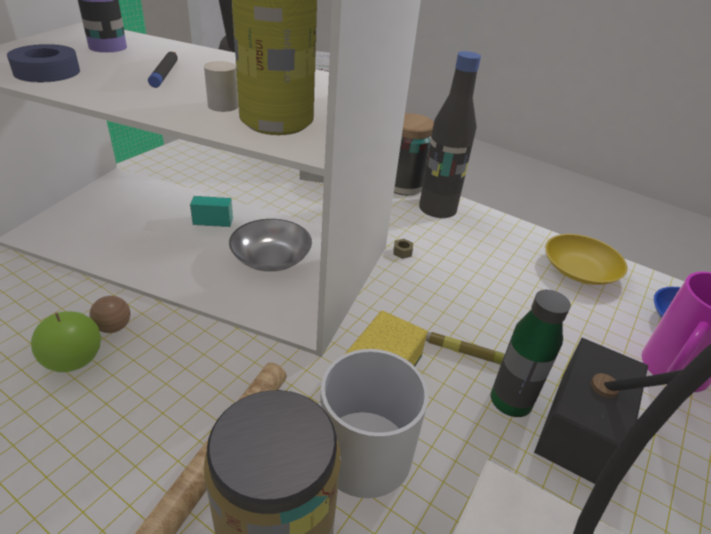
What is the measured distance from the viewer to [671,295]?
0.663 m

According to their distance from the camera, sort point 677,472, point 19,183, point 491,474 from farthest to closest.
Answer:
point 19,183, point 677,472, point 491,474

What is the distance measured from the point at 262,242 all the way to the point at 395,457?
36.7cm

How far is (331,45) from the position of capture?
0.360 meters

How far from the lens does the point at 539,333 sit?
45.1 centimetres

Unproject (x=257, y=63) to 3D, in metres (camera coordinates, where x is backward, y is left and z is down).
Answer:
(-0.419, 0.079, -0.163)

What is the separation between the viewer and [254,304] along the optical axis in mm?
600

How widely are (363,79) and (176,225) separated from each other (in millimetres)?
389

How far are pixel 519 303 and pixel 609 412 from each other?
0.216 m

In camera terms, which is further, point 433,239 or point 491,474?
point 433,239

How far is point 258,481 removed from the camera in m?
0.301

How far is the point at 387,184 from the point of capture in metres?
0.623

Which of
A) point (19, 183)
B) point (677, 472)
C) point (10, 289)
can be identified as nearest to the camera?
point (677, 472)

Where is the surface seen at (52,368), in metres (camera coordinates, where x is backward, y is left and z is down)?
(-0.490, 0.285, 0.096)

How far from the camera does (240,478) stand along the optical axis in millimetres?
301

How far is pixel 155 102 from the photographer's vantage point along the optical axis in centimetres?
49.7

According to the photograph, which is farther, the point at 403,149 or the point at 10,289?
the point at 403,149

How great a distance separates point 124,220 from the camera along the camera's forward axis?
71.1cm

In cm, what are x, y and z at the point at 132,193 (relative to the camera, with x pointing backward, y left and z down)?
(-76.5, 32.7, -10.8)

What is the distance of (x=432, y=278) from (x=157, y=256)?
0.350 meters

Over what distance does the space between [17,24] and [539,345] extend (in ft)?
2.202

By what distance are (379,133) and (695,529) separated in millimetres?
448

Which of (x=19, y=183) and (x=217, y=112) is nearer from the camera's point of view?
(x=217, y=112)
